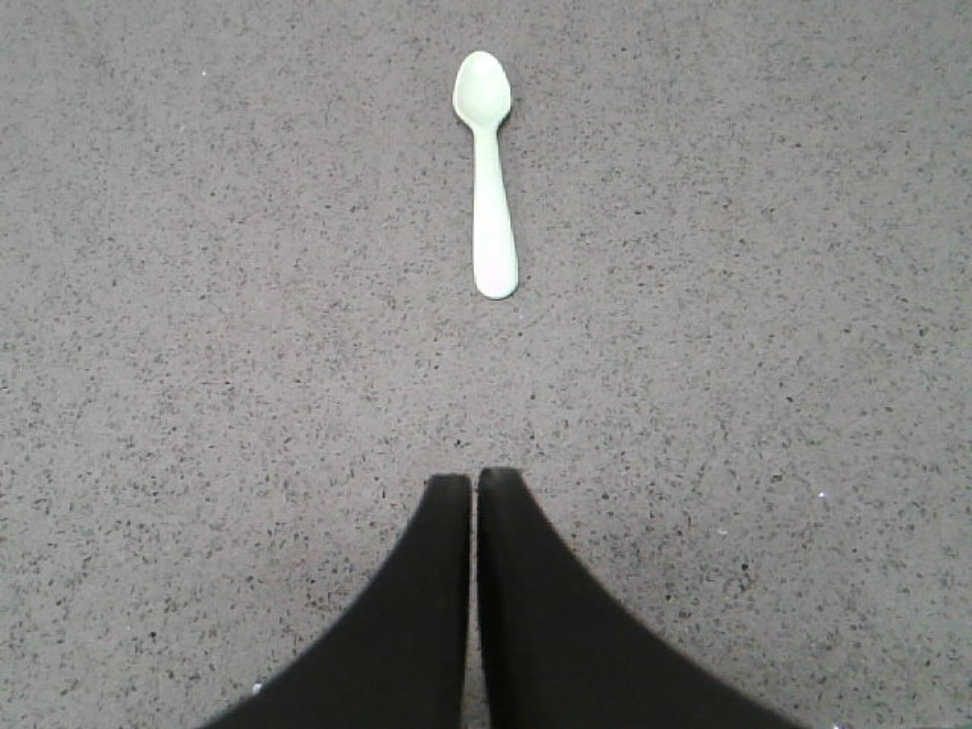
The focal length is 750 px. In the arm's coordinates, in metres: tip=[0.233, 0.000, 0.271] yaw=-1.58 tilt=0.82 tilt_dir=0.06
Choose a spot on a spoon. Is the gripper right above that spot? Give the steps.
Spoon: at (480, 97)
Spot straight below the gripper: (489, 623)
Gap right in the image ≈ -0.004 m
Gap up in the image ≈ 0.277 m
Image right, in the arm's axes = (cos(yaw), sin(yaw)) = (cos(-1.58), sin(-1.58)) = (-0.009, -1.000)
Image up, in the arm's axes = (-sin(yaw), cos(yaw)) = (1.000, -0.009)
Move = gap right × image right + gap up × image up = -0.004 × (-0.009, -1.000) + 0.277 × (1.000, -0.009) = (0.277, 0.002) m
Target = tip + move = (0.233, 0.000) + (0.277, 0.002) = (0.510, 0.002) m
Length of the move = √(0.277² + 0.002²) = 0.277 m
Lined up (within 0.02 m)? 0.277 ≥ 0.02, so no
